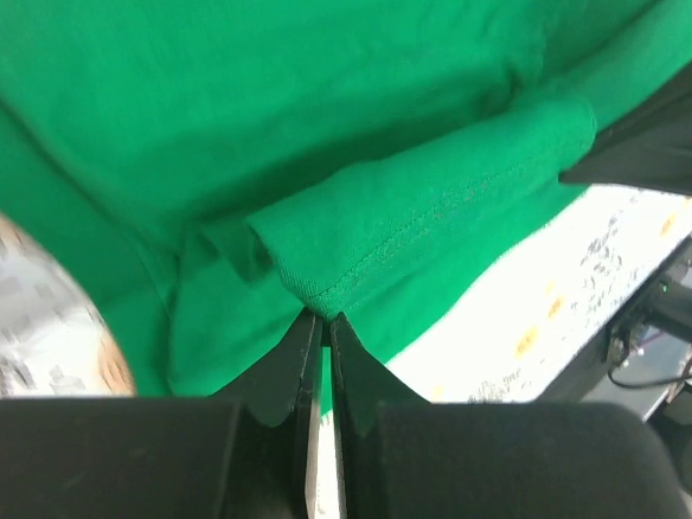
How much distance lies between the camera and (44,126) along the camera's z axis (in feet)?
0.40

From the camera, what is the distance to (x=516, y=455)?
0.03 meters

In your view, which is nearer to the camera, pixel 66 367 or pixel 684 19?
pixel 66 367

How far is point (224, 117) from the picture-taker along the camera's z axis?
0.15 metres

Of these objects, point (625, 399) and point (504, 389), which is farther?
point (625, 399)

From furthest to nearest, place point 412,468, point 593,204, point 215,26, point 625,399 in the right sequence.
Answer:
point 625,399
point 593,204
point 215,26
point 412,468

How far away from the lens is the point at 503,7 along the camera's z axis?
0.22 metres

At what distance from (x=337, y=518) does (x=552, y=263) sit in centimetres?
34.9

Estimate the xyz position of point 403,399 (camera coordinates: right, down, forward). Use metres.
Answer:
(0.010, 0.024, 0.079)

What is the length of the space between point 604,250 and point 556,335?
0.298 ft

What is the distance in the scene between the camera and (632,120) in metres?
0.21

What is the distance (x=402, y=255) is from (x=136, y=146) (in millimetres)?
91

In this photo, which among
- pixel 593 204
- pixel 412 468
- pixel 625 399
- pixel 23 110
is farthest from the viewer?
pixel 625 399

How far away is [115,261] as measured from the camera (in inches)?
5.97

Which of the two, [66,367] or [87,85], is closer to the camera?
[87,85]

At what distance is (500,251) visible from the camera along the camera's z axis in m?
0.29

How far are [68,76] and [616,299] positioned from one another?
0.55 m

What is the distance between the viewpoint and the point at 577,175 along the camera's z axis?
0.23 metres

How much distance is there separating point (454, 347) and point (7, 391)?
261mm

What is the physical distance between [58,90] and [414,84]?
135mm

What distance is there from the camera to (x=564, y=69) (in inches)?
10.34

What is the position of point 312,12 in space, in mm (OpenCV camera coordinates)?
(-12, -85, 159)

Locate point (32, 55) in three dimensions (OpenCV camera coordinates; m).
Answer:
(-0.080, -0.052, 0.115)
